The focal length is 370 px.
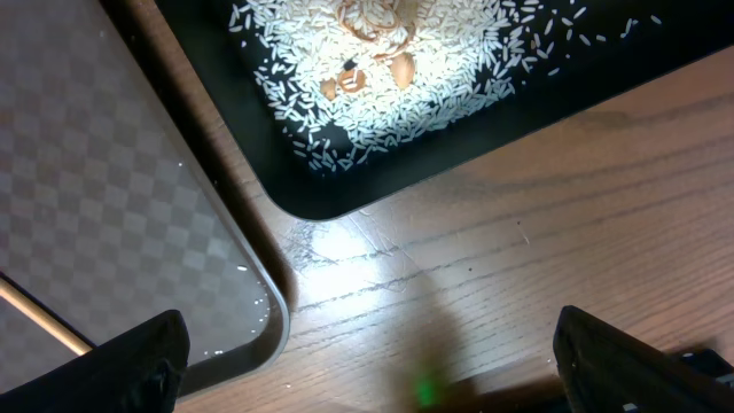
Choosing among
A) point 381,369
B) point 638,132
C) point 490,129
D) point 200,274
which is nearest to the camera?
point 490,129

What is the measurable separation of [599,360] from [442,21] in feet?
0.51

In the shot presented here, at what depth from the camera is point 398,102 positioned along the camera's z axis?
7.52 inches

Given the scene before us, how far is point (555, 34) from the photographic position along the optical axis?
181 millimetres

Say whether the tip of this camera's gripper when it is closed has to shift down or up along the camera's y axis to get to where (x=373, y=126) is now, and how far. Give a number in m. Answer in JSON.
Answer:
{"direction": "up", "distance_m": 0.076}

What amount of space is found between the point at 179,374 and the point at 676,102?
0.25 m

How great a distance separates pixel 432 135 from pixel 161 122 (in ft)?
0.47

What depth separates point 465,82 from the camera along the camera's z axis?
0.615 feet

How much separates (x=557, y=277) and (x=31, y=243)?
0.32 m

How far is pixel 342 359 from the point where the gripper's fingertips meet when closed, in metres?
0.18

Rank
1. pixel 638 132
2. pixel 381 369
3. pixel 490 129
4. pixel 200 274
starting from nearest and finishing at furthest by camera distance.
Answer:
pixel 490 129 → pixel 638 132 → pixel 200 274 → pixel 381 369

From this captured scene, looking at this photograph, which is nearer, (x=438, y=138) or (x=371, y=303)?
(x=438, y=138)

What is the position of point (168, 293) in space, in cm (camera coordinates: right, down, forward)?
(-12.3, 5.6, 23.3)

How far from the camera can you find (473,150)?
0.551 feet

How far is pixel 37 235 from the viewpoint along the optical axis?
219mm

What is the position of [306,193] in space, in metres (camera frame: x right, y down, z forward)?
(-0.029, -0.006, 0.194)

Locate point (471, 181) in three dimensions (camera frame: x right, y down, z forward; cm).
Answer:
(6.2, -1.3, 21.1)

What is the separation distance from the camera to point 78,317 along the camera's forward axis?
0.24 meters

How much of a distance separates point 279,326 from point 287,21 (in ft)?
0.57

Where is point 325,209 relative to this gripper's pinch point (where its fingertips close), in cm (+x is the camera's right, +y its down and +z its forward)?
(-1.8, -3.3, 8.6)

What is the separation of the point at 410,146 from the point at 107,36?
16.1cm

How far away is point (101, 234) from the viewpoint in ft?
0.72

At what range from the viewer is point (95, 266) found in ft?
0.74

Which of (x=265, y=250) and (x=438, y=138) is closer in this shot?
(x=438, y=138)

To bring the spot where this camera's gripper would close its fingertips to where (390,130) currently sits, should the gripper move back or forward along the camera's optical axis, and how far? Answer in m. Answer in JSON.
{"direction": "forward", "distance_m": 0.102}

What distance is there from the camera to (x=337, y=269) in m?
0.23
